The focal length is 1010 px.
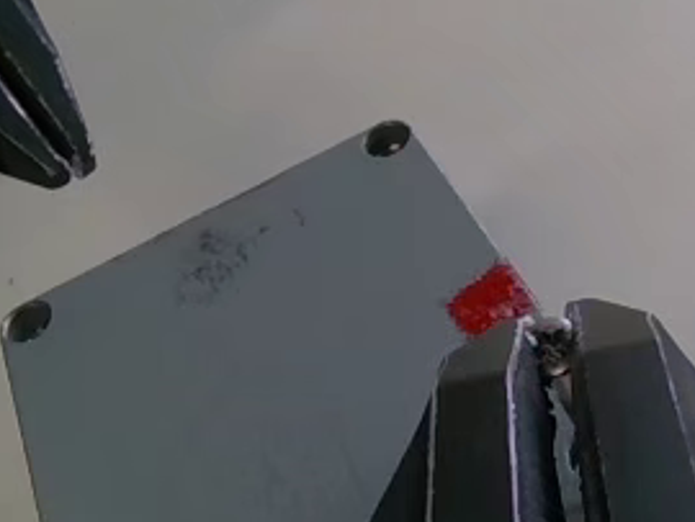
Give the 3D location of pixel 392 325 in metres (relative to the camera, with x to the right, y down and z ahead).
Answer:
(0.006, 0.008, 0.132)

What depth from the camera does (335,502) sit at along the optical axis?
4.54 inches

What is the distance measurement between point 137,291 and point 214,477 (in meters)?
0.034

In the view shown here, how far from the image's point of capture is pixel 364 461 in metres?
0.118

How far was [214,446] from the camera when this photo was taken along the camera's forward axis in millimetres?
125

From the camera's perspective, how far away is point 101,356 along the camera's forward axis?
0.454ft

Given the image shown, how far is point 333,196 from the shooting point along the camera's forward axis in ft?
0.490

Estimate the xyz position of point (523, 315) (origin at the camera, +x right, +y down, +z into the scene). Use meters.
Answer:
(0.022, 0.007, 0.127)

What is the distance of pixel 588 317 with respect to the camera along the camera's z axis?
0.104 meters

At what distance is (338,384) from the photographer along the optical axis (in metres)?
0.127

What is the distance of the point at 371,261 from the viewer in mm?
140

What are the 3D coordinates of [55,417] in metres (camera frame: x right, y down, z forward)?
(-0.037, 0.020, 0.133)

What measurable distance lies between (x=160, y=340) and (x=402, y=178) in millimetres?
41

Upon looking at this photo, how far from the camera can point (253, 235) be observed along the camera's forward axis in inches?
5.82
